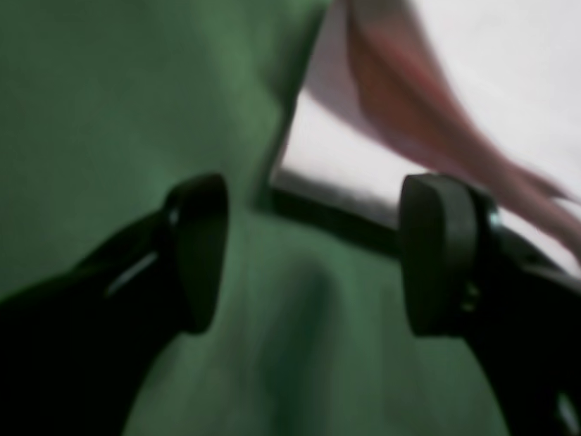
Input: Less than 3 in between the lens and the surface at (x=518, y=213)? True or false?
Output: false
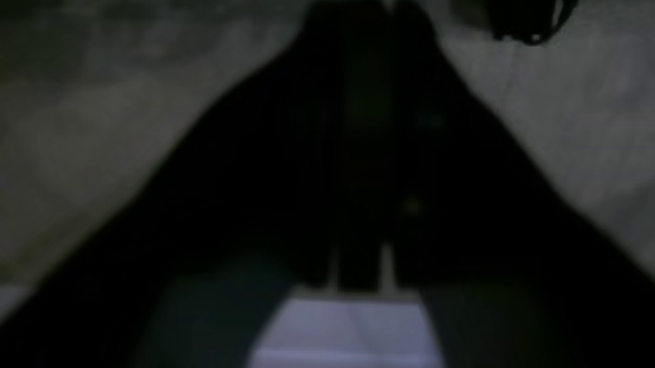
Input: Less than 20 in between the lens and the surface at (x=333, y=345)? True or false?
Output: false
